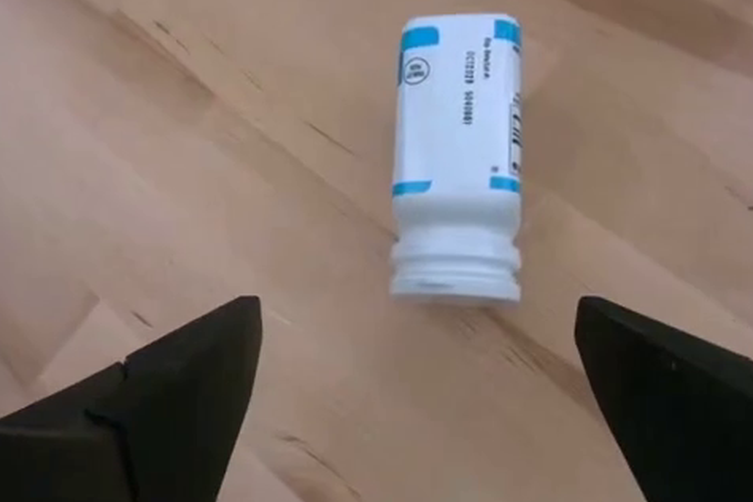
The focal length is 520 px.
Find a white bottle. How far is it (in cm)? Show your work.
Position in the image: (455, 256)
Endpoints: (455, 300), (460, 15)
Size in pixels = sqrt((460 - 455)^2 + (300 - 15)^2) = 285 px
Physical size ≈ 8.3 cm
Depth = focal length * physical size / size in pixels = 520 * 8.3 / 285 = 15.1 cm
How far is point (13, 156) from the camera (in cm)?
22.8
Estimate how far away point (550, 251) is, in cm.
18.0
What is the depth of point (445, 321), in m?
0.181
